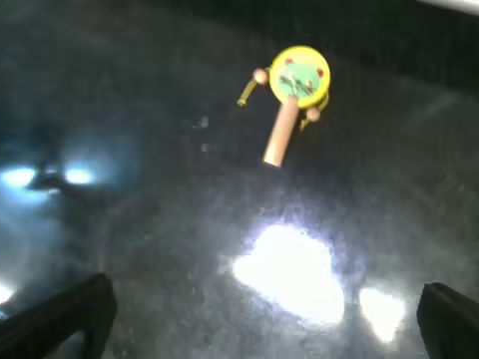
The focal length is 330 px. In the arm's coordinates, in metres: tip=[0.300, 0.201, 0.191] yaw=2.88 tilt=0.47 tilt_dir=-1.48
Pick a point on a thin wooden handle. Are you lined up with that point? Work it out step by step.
Thin wooden handle: at (279, 138)
Spot straight below the gripper: (309, 207)
Gap right in the picture ≈ -0.024 m
Gap up in the picture ≈ 0.057 m
Picture right, in the arm's axes = (cos(yaw), sin(yaw)) = (cos(2.88), sin(2.88)) = (-0.966, 0.259)
Picture up, in the arm's axes = (-sin(yaw), cos(yaw)) = (-0.259, -0.966)
Move = gap right * picture right + gap up * picture up = -0.024 * (-0.966, 0.259) + 0.057 * (-0.259, -0.966) = (0.008, -0.061) m
Goal = tip + move = (0.300, 0.201) + (0.008, -0.061) = (0.308, 0.140) m
Length of the move = sqrt(0.008^2 + (-0.061)^2) = 0.062 m
Lined up (within 0.02 m)? 0.062 >= 0.02, so no
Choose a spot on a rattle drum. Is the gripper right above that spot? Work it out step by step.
Rattle drum: at (292, 95)
Spot straight below the gripper: (309, 207)
Gap right in the picture ≈ -0.015 m
Gap up in the picture ≈ 0.090 m
Picture right, in the arm's axes = (cos(yaw), sin(yaw)) = (cos(2.88), sin(2.88)) = (-0.966, 0.259)
Picture up, in the arm's axes = (-sin(yaw), cos(yaw)) = (-0.259, -0.966)
Move = gap right * picture right + gap up * picture up = -0.015 * (-0.966, 0.259) + 0.090 * (-0.259, -0.966) = (-0.009, -0.091) m
Goal = tip + move = (0.300, 0.201) + (-0.009, -0.091) = (0.291, 0.110) m
Length of the move = sqrt((-0.009)^2 + (-0.091)^2) = 0.091 m
Lined up (within 0.02 m)? 0.091 >= 0.02, so no
